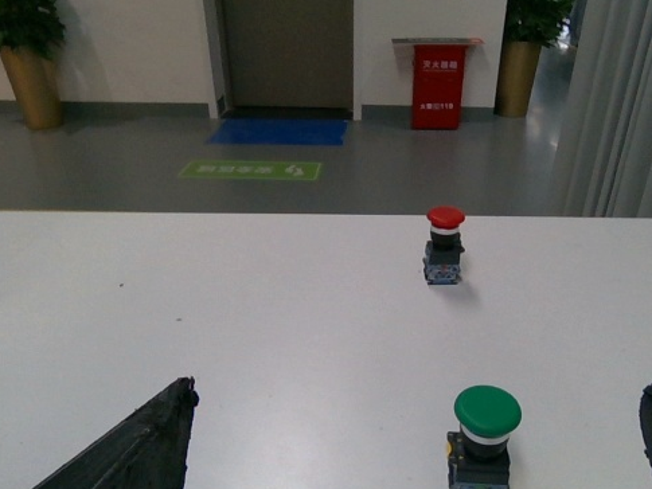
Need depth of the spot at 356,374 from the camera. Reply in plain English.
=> Measured from the camera, the spot at 356,374 is 43.5 centimeters away.
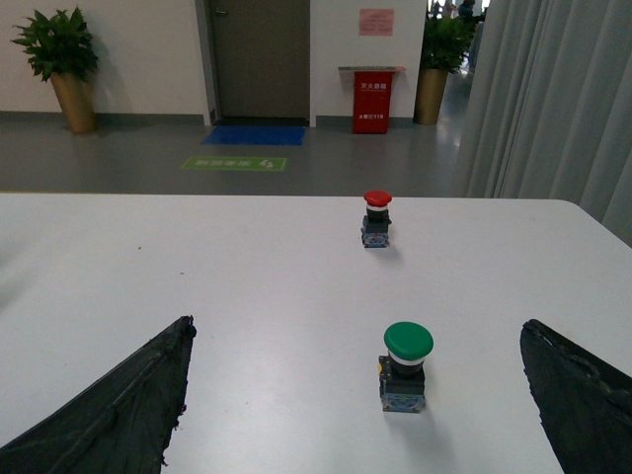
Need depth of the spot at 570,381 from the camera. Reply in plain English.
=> Measured from the camera, the spot at 570,381 is 8.1 centimeters away.
